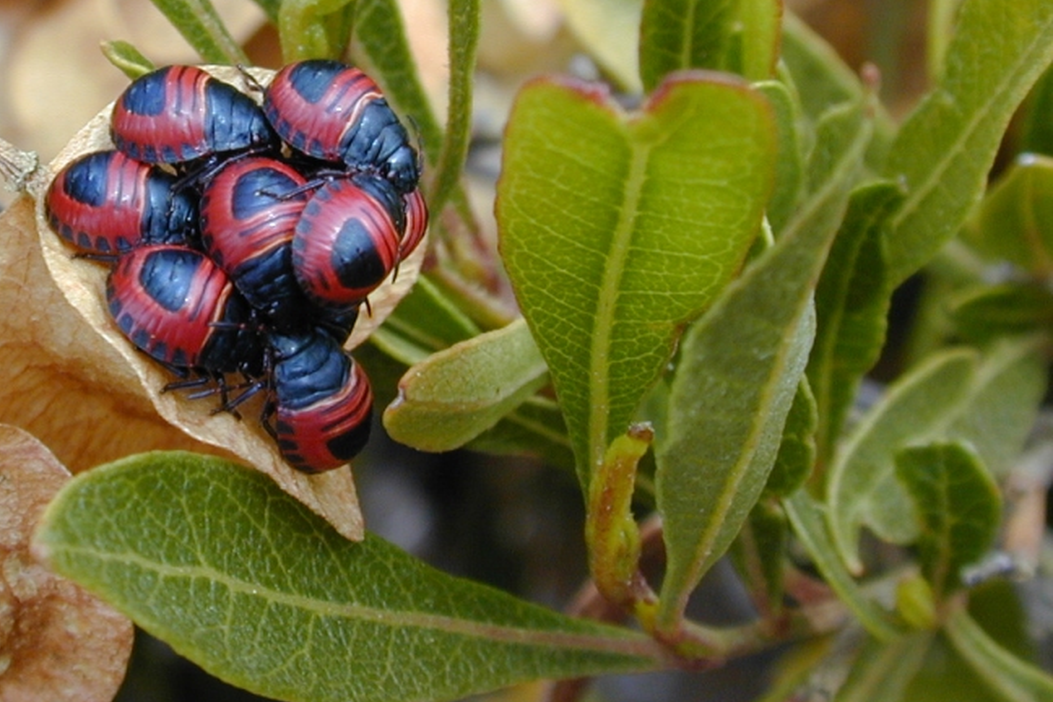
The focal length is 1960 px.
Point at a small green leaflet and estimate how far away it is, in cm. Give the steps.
Location: (303, 595)
Opposite edges: (49, 517), (654, 663)
Size in pixels = √((654 - 49)² + (663 - 517)²) = 622 px
True size ≈ 4.2 cm
Distance = focal length · true size / size in pixels = 1960 · 4.2 / 622 = 13.2 cm
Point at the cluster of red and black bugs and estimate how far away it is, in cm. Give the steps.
Location: (251, 239)
Opposite edges: (186, 67), (338, 463)
Size in pixels = √((338 - 186)² + (463 - 67)²) = 424 px
True size ≈ 2.9 cm
Distance = focal length · true size / size in pixels = 1960 · 2.9 / 424 = 13.4 cm
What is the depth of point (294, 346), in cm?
13.4
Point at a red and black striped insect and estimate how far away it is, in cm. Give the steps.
Location: (186, 117)
Opposite edges: (111, 114), (272, 129)
Size in pixels = √((272 - 111)² + (129 - 114)²) = 162 px
True size ≈ 1.1 cm
Distance = focal length · true size / size in pixels = 1960 · 1.1 / 162 = 13.3 cm
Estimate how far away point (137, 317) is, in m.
0.127
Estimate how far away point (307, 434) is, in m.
0.131
